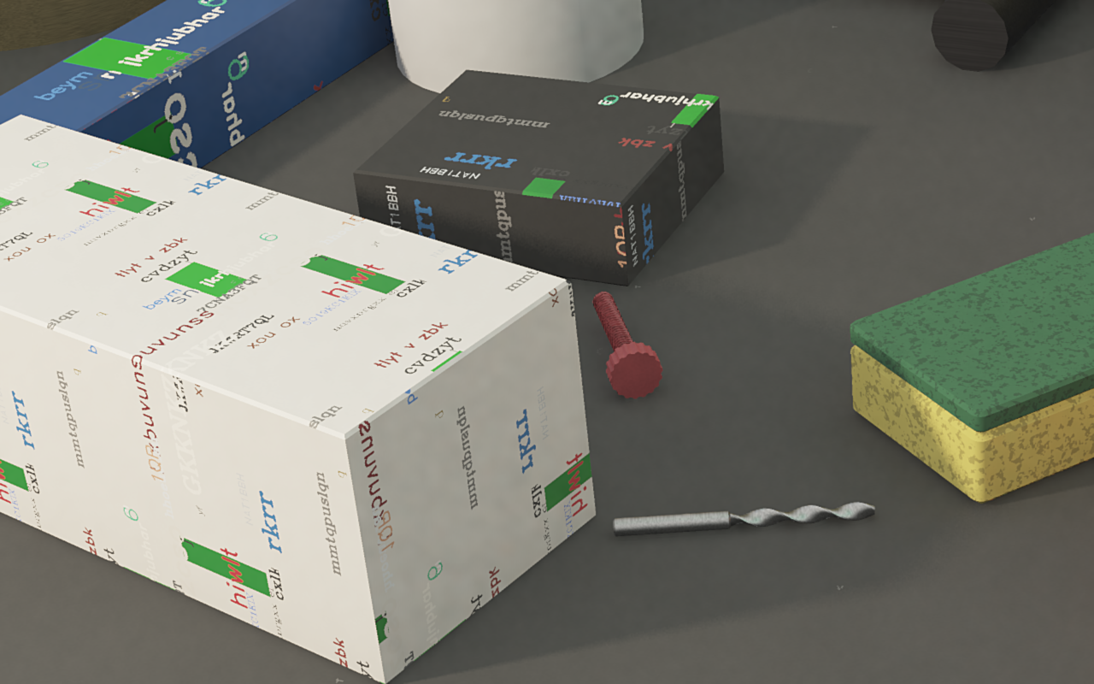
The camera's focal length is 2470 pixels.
Depth-wise, which is further back, the surface at (166, 489) or the surface at (361, 126)?
(1) the surface at (166, 489)
(2) the surface at (361, 126)
Answer: (2) the surface at (361, 126)
The box seen at (548, 172) — depth?
(1) 113.5 cm
(2) 72.2 cm
Answer: (2) 72.2 cm
Say the depth of the bolt seen at (628, 356).
(1) 39.8 cm
(2) 65.4 cm
(3) 24.2 cm
(4) 107.4 cm
Answer: (2) 65.4 cm
Of the surface at (303, 244) and the surface at (254, 68), which one is farther from the camera?
(1) the surface at (303, 244)
(2) the surface at (254, 68)
Answer: (2) the surface at (254, 68)
Could you check if the surface at (274, 414) is closer to the camera than 40 cm?
(1) No
(2) Yes
Answer: (1) No
From the camera, how far is the surface at (206, 423)?
(1) 56.1 cm
(2) 113.8 cm
Answer: (1) 56.1 cm
what is distance of the surface at (379, 314) to the camera
(1) 118.0 cm
(2) 28.0 cm
(3) 57.4 cm
Answer: (3) 57.4 cm
